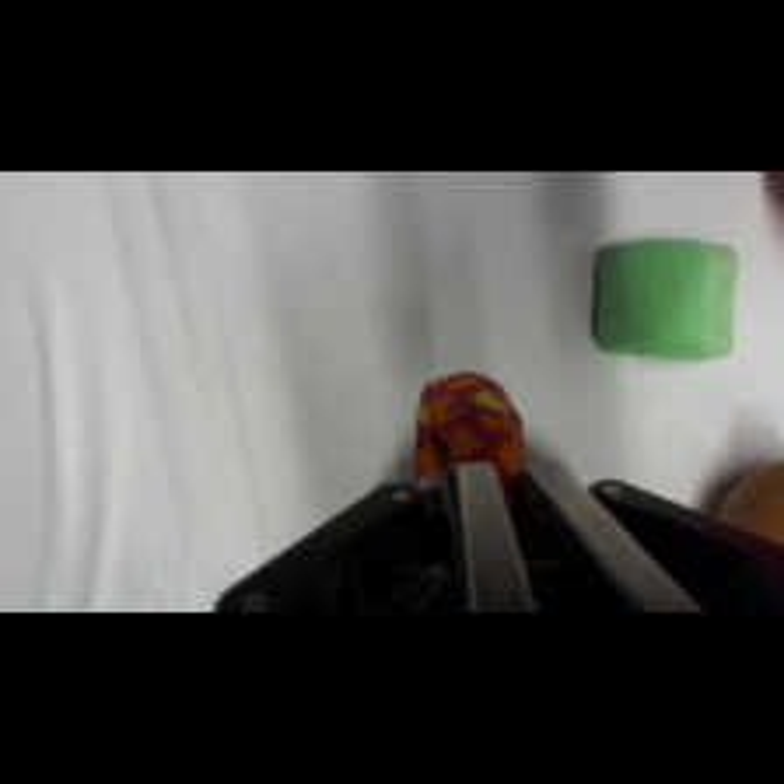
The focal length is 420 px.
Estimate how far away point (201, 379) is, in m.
0.34
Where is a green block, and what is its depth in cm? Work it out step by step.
Position in the image: (663, 299)
Edges: (593, 299), (736, 299)
Size in pixels = 736 − 593 = 143 px
Actual size ≈ 9.9 cm
Depth = focal length × actual size / size in pixels = 420 × 9.9 / 143 = 29.1 cm
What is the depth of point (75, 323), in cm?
33.0
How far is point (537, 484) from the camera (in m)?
0.11
